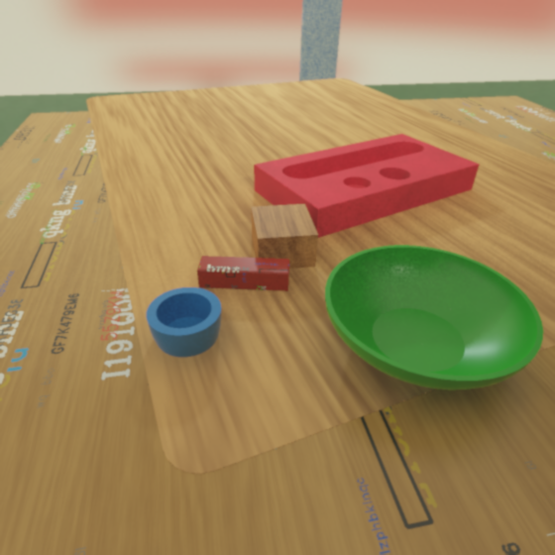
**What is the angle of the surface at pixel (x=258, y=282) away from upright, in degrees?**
Roughly 0°

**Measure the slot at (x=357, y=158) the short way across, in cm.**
Roughly 3 centimetres

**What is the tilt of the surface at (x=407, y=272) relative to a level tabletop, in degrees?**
Roughly 45°

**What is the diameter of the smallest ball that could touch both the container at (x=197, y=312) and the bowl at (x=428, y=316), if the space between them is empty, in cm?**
Roughly 5 centimetres

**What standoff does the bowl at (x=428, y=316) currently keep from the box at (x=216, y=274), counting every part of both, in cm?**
Roughly 3 centimetres

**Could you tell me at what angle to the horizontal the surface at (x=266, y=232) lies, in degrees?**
Roughly 1°

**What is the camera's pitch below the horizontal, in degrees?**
Roughly 36°

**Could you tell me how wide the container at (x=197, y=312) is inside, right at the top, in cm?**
Roughly 3 centimetres

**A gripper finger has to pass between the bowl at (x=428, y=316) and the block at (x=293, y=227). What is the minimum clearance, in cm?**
Roughly 3 centimetres

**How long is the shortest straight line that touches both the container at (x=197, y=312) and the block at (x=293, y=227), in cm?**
Roughly 5 centimetres

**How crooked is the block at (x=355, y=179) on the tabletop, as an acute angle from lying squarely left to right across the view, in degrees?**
Roughly 31°

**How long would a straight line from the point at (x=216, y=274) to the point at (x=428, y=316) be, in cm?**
Roughly 13 centimetres

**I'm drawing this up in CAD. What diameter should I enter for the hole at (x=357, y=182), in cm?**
Roughly 2 centimetres

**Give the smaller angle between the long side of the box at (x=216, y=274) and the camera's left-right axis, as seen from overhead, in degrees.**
Roughly 2°

